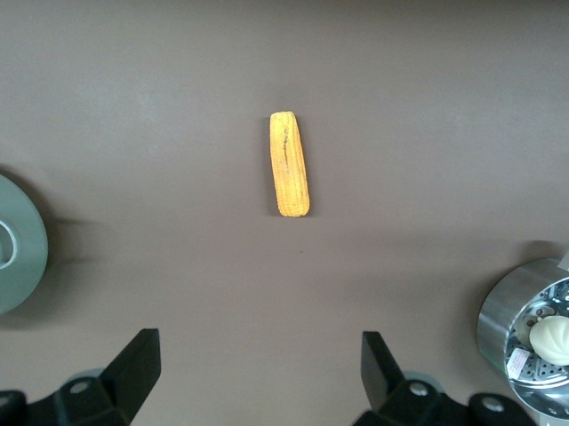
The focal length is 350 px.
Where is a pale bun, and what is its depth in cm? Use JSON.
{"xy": [551, 337], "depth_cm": 54.6}
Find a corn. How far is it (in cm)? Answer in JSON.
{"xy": [290, 177], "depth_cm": 49.5}
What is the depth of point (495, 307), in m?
0.538
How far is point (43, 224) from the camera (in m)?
0.543
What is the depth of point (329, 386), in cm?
60.5
